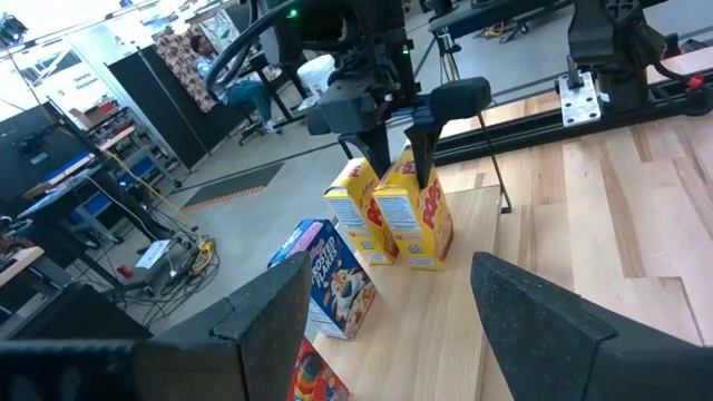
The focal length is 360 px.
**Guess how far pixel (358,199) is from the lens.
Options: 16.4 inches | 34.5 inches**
16.4 inches

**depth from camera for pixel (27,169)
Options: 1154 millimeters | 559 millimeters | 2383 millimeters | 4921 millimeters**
2383 millimeters

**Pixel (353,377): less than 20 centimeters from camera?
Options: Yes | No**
No

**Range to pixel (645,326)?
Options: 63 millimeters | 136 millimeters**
63 millimeters

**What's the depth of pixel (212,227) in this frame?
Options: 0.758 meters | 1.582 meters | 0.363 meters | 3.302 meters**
3.302 meters

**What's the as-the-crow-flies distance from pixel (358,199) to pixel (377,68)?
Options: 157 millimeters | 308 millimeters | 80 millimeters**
157 millimeters

